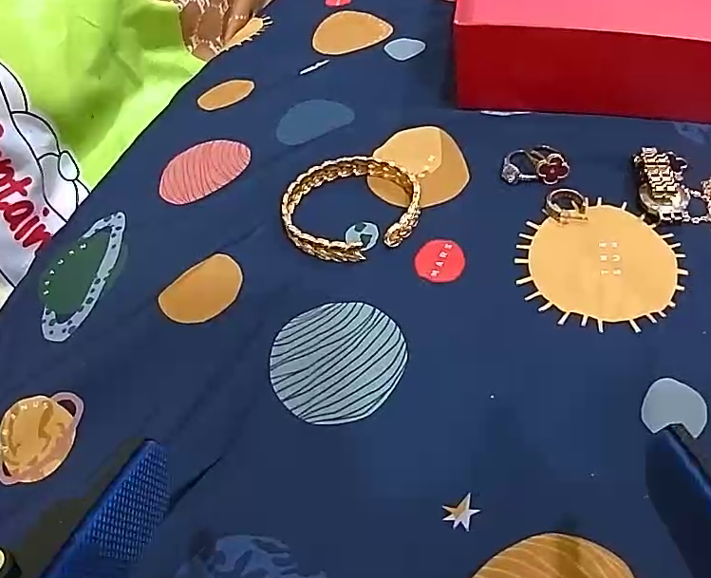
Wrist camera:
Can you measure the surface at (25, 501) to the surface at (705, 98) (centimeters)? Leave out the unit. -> 34.4
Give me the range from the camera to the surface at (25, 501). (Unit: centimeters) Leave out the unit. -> 17.8
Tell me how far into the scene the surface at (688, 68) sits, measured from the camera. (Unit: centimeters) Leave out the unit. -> 22.9
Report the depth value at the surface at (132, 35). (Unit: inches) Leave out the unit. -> 12.9
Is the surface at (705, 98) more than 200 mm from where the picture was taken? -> Yes.
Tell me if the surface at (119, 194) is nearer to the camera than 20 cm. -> No.
